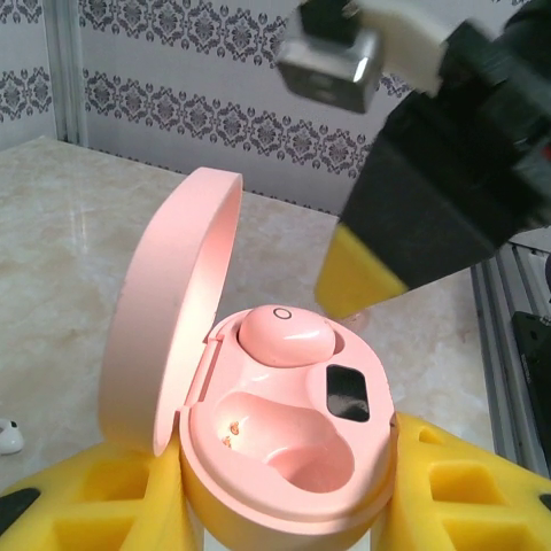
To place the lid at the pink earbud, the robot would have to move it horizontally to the right in the image.
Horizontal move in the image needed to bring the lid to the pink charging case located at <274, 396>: right.
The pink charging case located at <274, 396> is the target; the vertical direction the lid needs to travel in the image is down.
